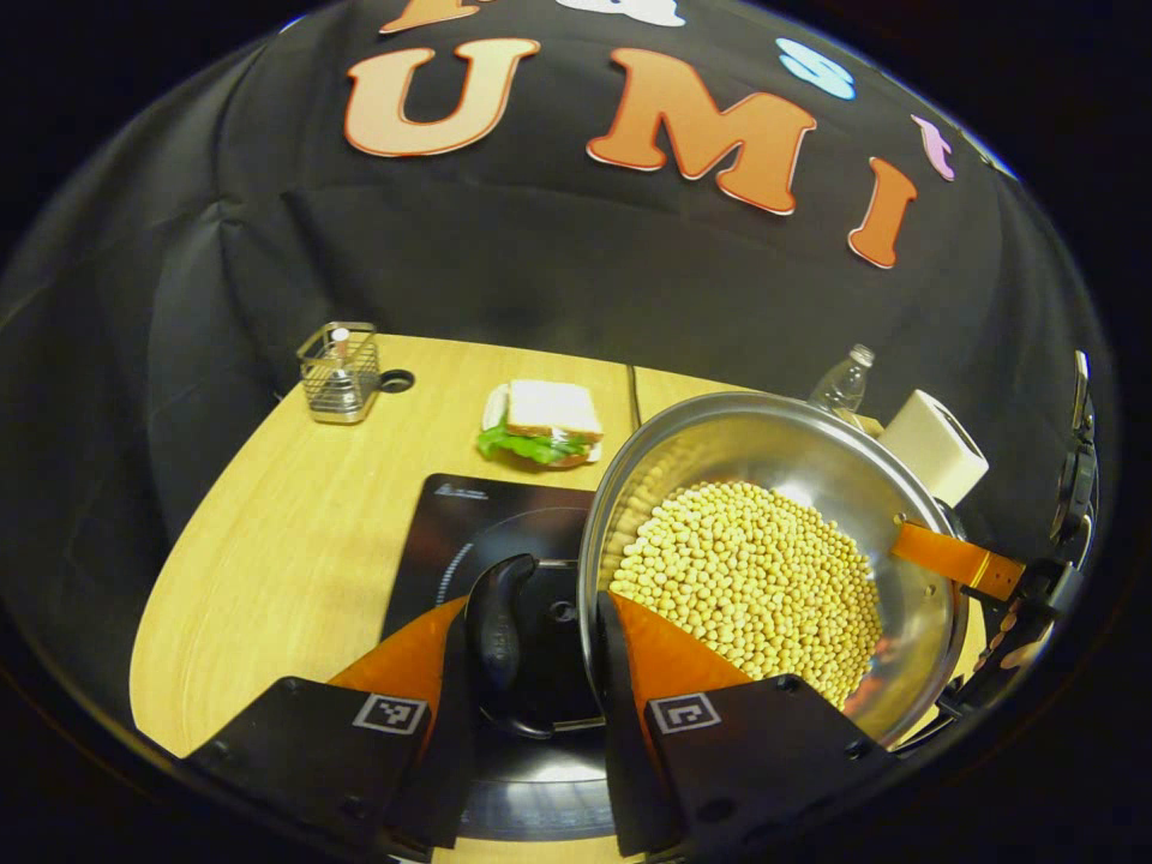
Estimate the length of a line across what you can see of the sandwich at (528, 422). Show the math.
Real span ≈ 14.1 cm
Edges: (482, 418), (601, 429)
Span in pixels = √((601 − 482)² + (429 − 418)²) = 120 px
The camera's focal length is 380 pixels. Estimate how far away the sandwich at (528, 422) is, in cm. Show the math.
Depth = focal length × real span ÷ span in pixels = 380 × 14.1 ÷ 120 = 44.6 cm
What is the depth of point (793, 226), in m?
0.413
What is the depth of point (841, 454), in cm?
22.7
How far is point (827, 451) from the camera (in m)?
0.231
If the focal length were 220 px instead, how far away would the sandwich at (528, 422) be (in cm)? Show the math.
Depth = focal length × real span ÷ span in pixels = 220 × 14.1 ÷ 120 = 25.9 cm
